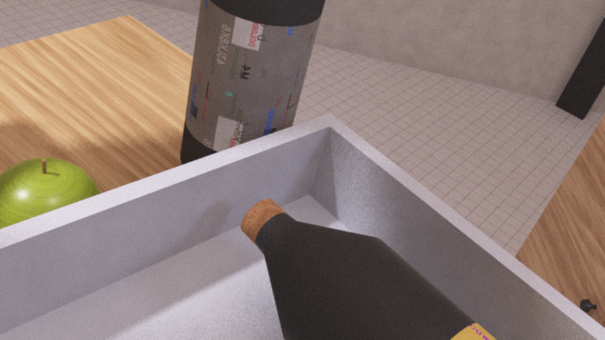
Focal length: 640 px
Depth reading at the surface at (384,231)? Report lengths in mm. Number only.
490
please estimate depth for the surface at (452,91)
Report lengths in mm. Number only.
2782
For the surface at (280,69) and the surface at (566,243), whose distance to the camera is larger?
surface at (566,243)
